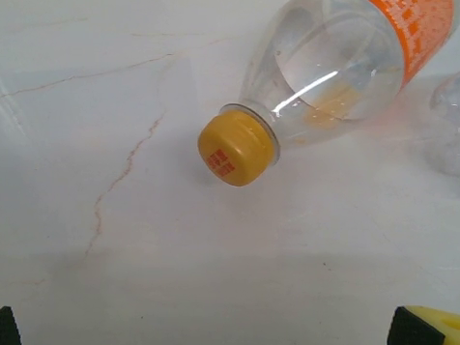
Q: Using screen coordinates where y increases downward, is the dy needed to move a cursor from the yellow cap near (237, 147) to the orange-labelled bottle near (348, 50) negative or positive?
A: Negative.
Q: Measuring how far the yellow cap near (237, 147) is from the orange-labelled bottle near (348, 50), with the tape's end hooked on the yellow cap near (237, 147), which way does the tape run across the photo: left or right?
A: Right.
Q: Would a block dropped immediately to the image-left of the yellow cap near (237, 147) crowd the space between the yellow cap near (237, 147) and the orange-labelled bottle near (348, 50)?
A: No.
